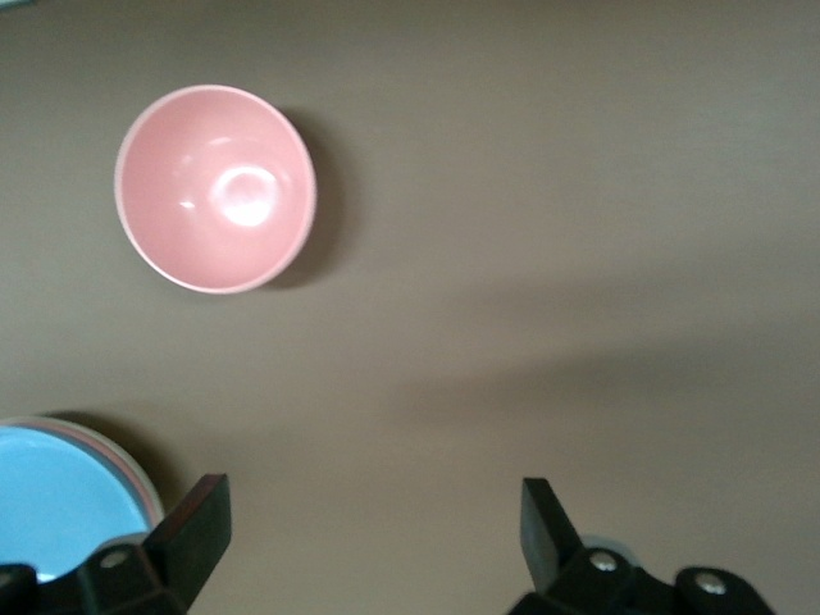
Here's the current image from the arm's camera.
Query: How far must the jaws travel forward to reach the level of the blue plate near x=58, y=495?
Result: Approx. 236 mm.
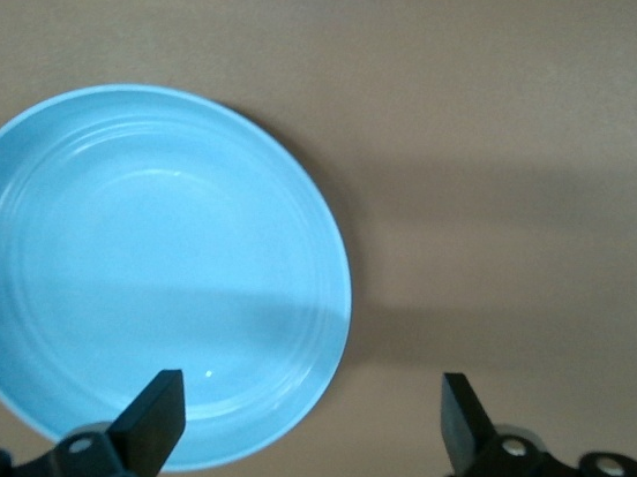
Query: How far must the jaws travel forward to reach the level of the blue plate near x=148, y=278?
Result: Approx. 71 mm.
